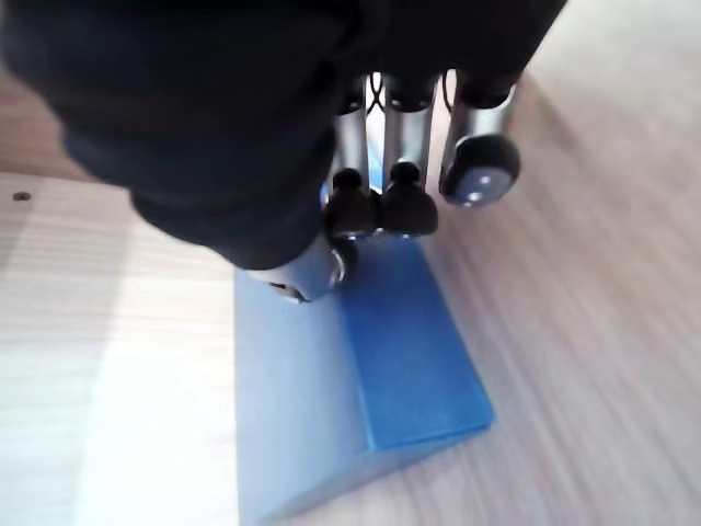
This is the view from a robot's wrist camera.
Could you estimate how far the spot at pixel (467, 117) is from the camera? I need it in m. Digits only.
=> 0.109
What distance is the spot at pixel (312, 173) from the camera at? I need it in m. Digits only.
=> 0.073
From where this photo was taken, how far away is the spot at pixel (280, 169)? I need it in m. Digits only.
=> 0.064
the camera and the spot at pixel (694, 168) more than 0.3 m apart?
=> No
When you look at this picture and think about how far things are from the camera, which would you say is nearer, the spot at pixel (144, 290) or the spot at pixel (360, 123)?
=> spot at pixel (360, 123)
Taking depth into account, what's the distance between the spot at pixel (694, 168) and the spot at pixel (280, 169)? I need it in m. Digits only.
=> 0.157
